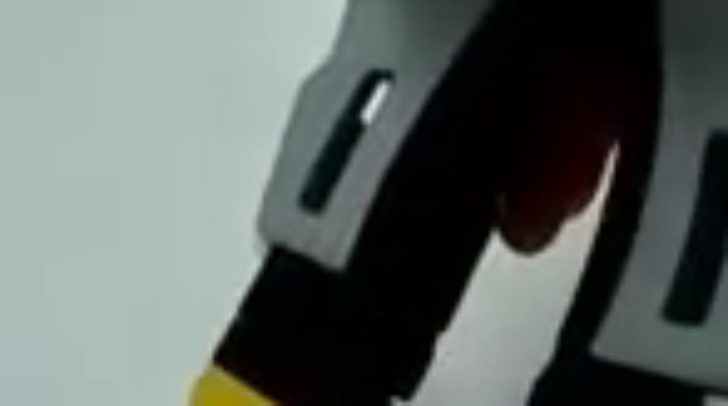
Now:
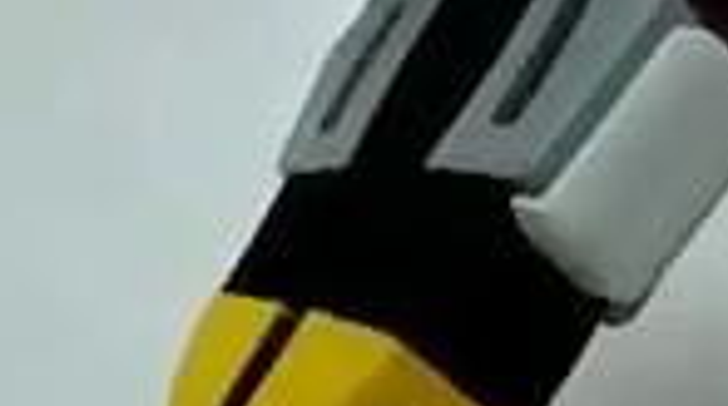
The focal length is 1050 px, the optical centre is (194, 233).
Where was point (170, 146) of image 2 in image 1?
[167, 136]
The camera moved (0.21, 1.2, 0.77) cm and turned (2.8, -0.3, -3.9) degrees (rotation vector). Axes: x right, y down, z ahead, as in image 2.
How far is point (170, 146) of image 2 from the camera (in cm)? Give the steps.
Match in image 1: (167, 136)
Lens distortion: small
Without the rotation = (167, 136) rotated by (-2.8, 0.3, 3.9) degrees = (177, 186)
Shift in y = 186 - 146 = 40 px
Pixels from centre = 186 - 233 = -47 px
Depth = (focal length × move down - pixels from centre × move ahead) / shift = (1050 × 1.2 - (-47) × 0.77) / 40 = (1260 - (-36.19)) / 40 = 1296.19 / 40 = 32.4 cm
